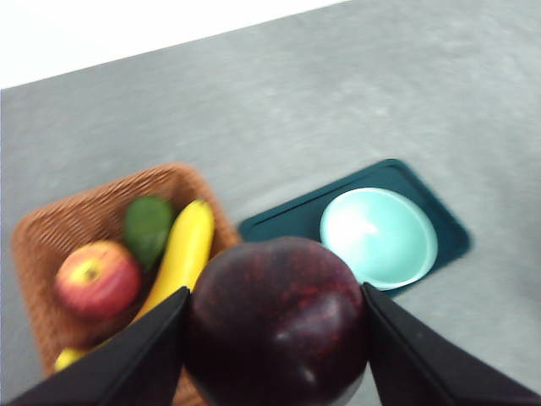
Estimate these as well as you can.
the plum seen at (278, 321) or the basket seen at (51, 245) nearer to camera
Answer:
The plum
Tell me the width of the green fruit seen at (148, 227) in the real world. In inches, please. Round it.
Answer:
2 in
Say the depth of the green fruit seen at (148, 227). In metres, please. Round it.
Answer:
0.39 m
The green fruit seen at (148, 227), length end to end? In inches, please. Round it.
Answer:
3 in
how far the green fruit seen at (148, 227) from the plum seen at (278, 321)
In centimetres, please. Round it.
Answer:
32 cm
